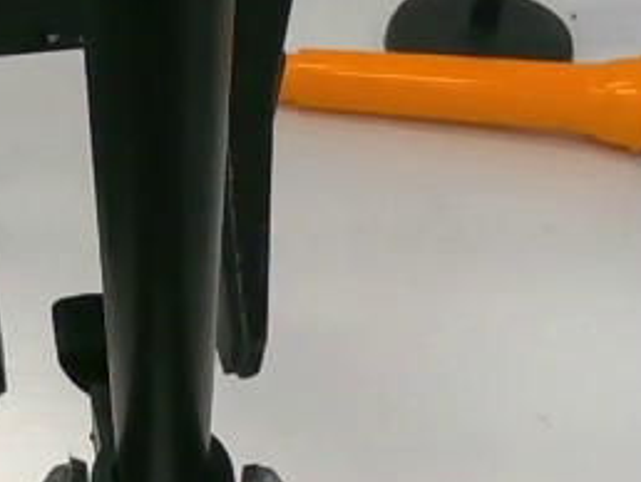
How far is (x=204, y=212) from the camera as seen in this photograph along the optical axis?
0.297 feet

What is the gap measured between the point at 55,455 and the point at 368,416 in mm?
128

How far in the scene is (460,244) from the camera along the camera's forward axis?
486 millimetres

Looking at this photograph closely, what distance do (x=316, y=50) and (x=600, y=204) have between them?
0.556ft

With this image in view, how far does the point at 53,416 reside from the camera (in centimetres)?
38.3

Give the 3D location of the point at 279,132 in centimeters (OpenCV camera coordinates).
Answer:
(-2.3, -5.7, 54.0)

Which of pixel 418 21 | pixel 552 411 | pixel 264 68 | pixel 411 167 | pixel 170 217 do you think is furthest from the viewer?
pixel 418 21

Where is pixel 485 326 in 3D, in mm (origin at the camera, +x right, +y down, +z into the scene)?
(73, 39, 446)

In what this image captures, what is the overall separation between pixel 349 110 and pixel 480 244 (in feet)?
0.374

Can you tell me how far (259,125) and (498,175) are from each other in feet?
1.291

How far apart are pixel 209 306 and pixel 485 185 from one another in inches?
17.10

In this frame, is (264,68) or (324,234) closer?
(264,68)

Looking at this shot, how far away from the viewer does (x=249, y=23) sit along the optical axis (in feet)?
0.479

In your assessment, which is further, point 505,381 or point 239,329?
point 505,381

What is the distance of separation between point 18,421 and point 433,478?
0.549 feet

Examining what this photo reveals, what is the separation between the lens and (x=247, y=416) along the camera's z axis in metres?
0.394

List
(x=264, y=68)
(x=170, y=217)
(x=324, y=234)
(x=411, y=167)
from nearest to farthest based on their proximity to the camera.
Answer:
(x=170, y=217) → (x=264, y=68) → (x=324, y=234) → (x=411, y=167)

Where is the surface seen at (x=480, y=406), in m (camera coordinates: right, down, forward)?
(0.066, 0.069, 0.412)

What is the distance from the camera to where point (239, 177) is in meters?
0.148

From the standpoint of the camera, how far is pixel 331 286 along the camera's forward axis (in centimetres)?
45.5

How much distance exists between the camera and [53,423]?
1.248 feet

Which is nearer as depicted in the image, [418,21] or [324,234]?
[324,234]

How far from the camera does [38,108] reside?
0.538 meters
